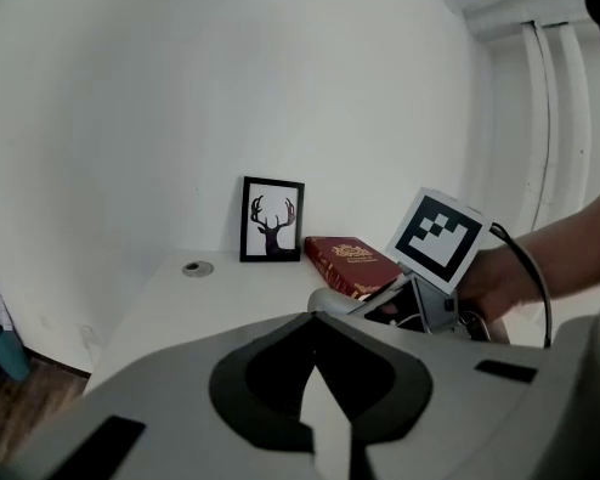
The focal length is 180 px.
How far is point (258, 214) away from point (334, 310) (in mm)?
293

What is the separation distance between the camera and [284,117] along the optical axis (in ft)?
1.243

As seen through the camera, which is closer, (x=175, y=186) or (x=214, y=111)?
(x=214, y=111)

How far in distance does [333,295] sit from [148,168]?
472 mm

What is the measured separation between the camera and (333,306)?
0.741 ft

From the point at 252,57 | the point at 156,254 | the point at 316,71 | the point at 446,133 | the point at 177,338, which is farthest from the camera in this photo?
the point at 446,133

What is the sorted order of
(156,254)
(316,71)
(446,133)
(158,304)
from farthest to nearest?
1. (446,133)
2. (156,254)
3. (316,71)
4. (158,304)

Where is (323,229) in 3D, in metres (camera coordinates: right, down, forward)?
(0.069, -0.031, 0.526)

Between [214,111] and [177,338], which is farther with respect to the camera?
[214,111]

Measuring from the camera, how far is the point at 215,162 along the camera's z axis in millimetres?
380

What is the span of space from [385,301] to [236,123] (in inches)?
17.43

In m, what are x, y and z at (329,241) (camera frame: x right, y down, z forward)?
(0.081, 0.004, 0.496)

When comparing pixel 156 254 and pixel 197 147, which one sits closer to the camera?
pixel 197 147

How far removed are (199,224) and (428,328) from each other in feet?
1.556

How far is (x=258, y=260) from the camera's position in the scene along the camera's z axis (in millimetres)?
445

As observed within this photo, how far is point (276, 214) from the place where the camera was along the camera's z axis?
1.454 feet

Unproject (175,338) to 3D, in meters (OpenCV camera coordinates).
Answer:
(-0.170, 0.139, 0.213)

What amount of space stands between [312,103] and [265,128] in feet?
0.450

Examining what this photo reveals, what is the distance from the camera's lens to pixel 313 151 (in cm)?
43.0

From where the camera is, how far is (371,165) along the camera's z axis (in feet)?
1.603

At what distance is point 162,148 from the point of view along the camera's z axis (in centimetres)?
33.1

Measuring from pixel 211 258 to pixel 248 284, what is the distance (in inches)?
5.31

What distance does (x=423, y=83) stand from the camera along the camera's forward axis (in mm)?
417
